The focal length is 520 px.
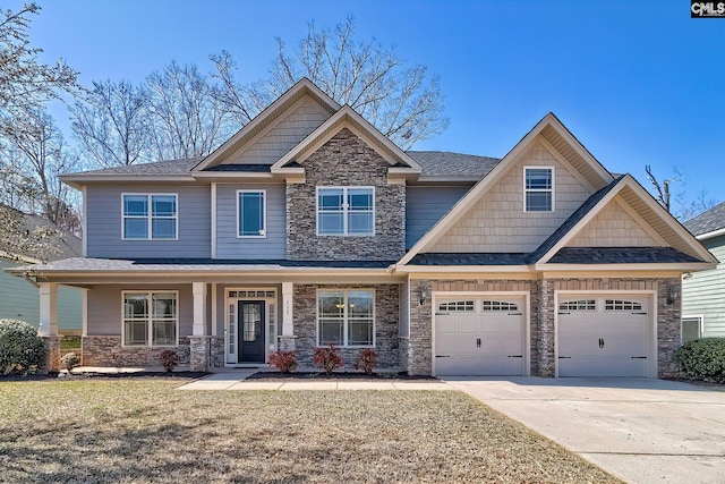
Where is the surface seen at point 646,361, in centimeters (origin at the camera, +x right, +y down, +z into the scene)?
(718, 301, 1307)

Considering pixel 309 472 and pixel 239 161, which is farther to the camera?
pixel 239 161

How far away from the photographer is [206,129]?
1169 inches

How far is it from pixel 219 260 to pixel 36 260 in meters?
5.41

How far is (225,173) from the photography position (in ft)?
49.4

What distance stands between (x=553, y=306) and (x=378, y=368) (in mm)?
5045

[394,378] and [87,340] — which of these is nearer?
[394,378]

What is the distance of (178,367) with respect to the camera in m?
15.2

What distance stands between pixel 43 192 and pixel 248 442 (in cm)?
615

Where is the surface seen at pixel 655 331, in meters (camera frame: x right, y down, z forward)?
(7.33, 2.24, 12.92)

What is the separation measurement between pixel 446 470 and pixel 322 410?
3.50 m

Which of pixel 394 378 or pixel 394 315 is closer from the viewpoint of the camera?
pixel 394 378

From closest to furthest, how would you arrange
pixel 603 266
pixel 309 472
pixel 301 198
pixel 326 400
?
pixel 309 472 < pixel 326 400 < pixel 603 266 < pixel 301 198

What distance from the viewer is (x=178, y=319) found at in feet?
51.7

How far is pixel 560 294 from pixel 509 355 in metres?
2.05

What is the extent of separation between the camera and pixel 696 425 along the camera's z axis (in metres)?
8.05

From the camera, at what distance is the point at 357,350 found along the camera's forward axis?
15078 mm

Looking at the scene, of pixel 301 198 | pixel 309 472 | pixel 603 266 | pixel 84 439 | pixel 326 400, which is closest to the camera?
pixel 309 472

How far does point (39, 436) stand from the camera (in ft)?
23.3

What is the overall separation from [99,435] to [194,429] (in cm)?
125

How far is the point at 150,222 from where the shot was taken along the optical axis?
15.7m

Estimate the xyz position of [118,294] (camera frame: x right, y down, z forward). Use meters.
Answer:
(-7.51, 1.60, 15.88)

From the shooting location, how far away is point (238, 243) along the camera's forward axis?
50.5 ft
